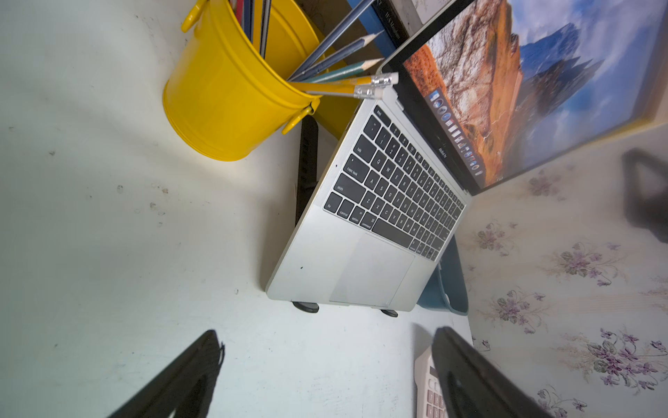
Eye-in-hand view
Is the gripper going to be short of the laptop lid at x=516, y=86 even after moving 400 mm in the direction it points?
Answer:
Nope
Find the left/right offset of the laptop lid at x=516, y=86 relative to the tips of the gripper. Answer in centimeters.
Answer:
18.4 cm to the right
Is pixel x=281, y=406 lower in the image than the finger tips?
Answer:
Yep
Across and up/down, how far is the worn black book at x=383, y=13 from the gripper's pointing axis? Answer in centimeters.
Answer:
6.1 cm to the right and 15.1 cm up
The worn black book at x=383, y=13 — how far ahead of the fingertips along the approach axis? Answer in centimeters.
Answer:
26.8 cm
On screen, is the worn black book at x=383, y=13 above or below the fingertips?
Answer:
Above
